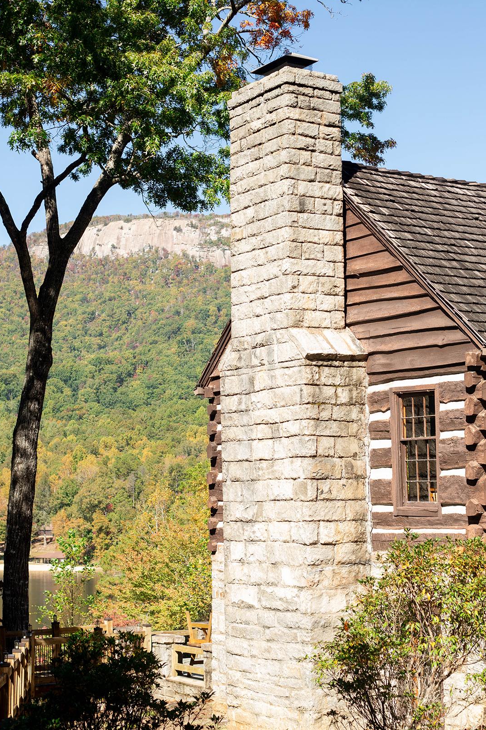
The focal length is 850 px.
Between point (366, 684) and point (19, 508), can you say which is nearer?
point (366, 684)

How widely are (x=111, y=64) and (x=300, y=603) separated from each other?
1106 centimetres

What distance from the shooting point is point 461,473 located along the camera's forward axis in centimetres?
965

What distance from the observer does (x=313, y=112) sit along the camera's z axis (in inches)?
450

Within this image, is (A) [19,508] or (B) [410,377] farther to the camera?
(A) [19,508]

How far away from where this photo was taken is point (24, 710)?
6.50 metres

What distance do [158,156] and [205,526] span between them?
1670cm

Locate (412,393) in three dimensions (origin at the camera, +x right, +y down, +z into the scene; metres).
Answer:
(2.12, 0.35, 10.52)

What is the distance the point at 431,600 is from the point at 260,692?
356cm

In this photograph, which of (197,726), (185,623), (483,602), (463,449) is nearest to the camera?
(197,726)

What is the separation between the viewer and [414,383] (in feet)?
34.1

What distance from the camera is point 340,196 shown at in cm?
1157

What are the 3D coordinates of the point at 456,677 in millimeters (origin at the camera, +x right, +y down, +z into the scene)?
(2416, 3532, 9502)

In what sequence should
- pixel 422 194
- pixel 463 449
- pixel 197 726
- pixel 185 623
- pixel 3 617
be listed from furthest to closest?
pixel 185 623, pixel 3 617, pixel 422 194, pixel 463 449, pixel 197 726

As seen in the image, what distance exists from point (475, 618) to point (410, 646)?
706mm

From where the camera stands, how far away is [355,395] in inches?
432

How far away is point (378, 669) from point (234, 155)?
7.21 meters

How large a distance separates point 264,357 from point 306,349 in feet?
2.56

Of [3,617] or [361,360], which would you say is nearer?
[361,360]

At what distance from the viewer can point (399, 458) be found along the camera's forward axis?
10.6 meters

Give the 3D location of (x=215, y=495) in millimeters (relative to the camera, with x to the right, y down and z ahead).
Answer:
(-451, 2168, 14096)

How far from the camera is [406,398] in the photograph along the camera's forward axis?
35.2 feet

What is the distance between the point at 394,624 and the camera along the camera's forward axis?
8940 millimetres
